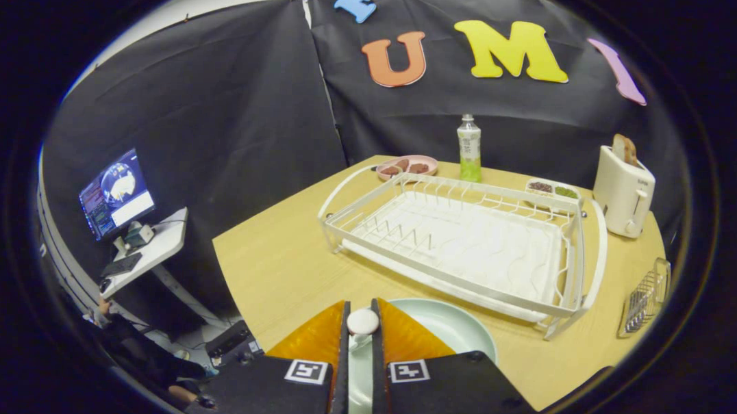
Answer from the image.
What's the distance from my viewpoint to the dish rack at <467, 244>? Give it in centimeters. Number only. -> 35.3
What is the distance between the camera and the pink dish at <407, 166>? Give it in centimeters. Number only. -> 76.8
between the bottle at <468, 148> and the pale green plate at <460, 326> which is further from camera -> bottle
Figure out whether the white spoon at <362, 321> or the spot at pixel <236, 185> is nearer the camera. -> white spoon at <362, 321>
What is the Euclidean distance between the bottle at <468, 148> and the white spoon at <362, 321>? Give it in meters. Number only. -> 0.542
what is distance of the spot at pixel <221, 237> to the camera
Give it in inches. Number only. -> 20.6
